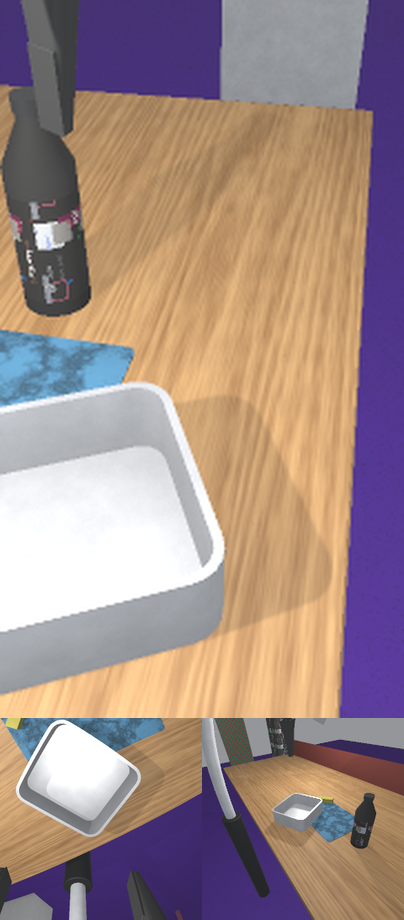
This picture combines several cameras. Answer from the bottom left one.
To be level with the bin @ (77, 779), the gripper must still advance 28.4 cm.
